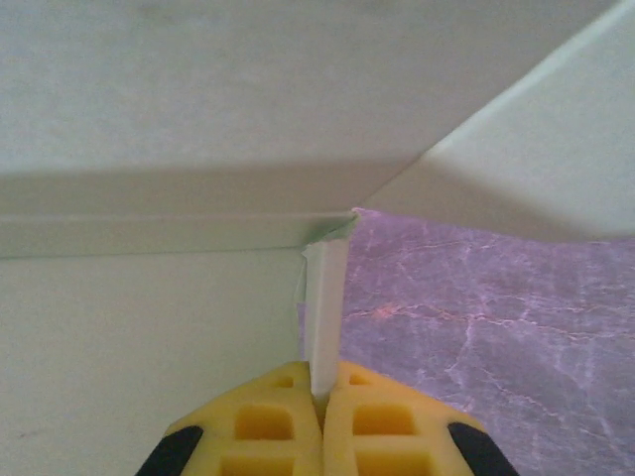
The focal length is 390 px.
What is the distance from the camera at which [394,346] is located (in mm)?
273

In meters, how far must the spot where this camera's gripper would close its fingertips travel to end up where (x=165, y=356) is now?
0.05

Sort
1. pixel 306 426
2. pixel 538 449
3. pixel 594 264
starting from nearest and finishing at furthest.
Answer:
pixel 306 426 < pixel 538 449 < pixel 594 264

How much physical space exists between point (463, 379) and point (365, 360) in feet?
0.22

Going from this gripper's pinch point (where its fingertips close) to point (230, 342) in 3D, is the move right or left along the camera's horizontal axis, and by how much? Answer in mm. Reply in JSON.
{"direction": "left", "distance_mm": 27}

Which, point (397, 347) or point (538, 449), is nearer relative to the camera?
point (538, 449)

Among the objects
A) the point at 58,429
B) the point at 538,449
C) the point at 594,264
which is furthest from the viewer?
the point at 594,264

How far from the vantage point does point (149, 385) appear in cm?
10.8

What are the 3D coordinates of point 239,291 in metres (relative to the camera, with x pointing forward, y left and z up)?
(0.111, 0.023, -0.016)

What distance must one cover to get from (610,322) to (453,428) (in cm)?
24.1

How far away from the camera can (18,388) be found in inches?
3.97

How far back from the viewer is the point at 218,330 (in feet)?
0.36

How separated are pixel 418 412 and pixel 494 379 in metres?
0.20

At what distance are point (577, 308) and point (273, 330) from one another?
23.1 centimetres

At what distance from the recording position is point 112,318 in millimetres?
109

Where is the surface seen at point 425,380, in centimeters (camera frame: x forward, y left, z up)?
(25.3, -6.8, -9.6)

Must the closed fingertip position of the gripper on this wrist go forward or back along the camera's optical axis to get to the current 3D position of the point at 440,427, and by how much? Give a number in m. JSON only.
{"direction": "back", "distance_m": 0.031}

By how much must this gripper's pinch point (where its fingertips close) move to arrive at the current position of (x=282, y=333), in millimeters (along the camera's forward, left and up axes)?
(16, 11, 7)

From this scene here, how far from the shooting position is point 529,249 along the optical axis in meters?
0.29

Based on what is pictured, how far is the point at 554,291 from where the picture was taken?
0.862 feet

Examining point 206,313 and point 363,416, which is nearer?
point 363,416

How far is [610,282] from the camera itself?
0.837ft

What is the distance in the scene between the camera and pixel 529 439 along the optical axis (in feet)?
0.71

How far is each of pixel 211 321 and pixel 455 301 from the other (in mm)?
213

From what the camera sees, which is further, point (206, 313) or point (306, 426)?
point (206, 313)

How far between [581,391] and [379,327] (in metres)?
0.13

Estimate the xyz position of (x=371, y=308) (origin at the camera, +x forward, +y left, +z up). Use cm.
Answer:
(29.6, -3.8, -5.7)
